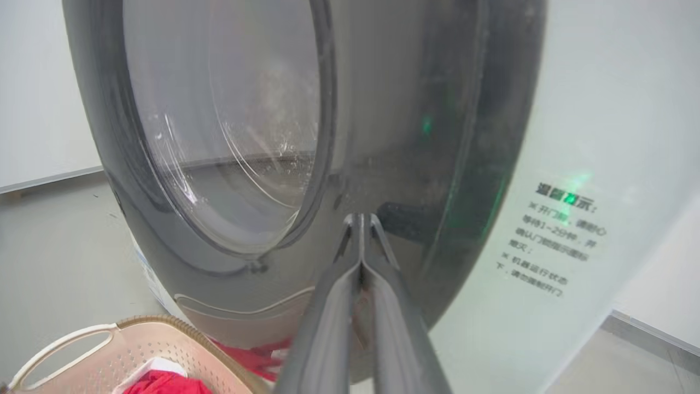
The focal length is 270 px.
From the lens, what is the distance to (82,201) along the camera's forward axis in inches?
34.32

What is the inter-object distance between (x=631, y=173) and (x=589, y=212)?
0.061 feet

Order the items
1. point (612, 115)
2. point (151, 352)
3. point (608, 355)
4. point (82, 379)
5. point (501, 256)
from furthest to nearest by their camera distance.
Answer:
point (608, 355)
point (151, 352)
point (82, 379)
point (501, 256)
point (612, 115)

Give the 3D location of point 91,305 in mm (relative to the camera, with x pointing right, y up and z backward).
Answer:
(-527, -174, -522)

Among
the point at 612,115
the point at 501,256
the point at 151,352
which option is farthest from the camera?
the point at 151,352

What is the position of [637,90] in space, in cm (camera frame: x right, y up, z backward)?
(10.1, 4.5, -8.8)

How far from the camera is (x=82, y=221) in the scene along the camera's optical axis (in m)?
0.780

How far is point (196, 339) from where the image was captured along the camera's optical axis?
1.101 feet

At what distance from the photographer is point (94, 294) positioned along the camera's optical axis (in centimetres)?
54.8

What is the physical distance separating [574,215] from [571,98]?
45 millimetres

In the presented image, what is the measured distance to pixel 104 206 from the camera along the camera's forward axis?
0.867m

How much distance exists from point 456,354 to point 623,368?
64.3 centimetres

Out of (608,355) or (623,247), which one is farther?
(608,355)

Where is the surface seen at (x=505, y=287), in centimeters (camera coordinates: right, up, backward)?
(7.4, -3.2, -12.5)

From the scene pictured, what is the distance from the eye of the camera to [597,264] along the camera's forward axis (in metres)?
0.106

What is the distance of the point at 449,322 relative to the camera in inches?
5.73

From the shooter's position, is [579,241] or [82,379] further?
[82,379]

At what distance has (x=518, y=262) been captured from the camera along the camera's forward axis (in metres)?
0.119

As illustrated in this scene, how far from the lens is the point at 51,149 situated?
0.741m

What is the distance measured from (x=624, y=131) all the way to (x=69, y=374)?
0.508 meters

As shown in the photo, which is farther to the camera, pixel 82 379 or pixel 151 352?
pixel 151 352

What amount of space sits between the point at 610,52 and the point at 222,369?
1.390 ft
